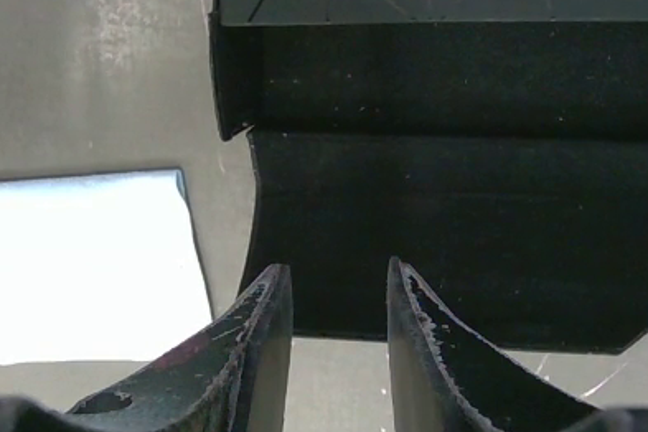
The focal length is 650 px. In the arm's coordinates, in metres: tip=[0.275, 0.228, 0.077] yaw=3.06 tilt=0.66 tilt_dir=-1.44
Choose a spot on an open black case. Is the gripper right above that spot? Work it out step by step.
Open black case: pixel (521, 167)
Going straight down, the gripper lands at: (369, 215)
Error right in the picture ≈ 0.046 m
Error up in the picture ≈ 0.016 m
Picture right, in the arm's axes = (cos(yaw), sin(yaw)) = (cos(3.06), sin(3.06)) = (-0.997, 0.082)
Picture up, in the arm's axes = (-sin(yaw), cos(yaw)) = (-0.082, -0.997)
Move = error right · picture right + error up · picture up = 0.046 · (-0.997, 0.082) + 0.016 · (-0.082, -0.997) = (-0.047, -0.012) m
Goal = tip + move = (0.275, 0.228) + (-0.047, -0.012) = (0.228, 0.216) m
Distance to move = √((-0.047)² + (-0.012)²) = 0.049 m
Lined up (within 0.02 m)? 0.049 ≥ 0.02, so no
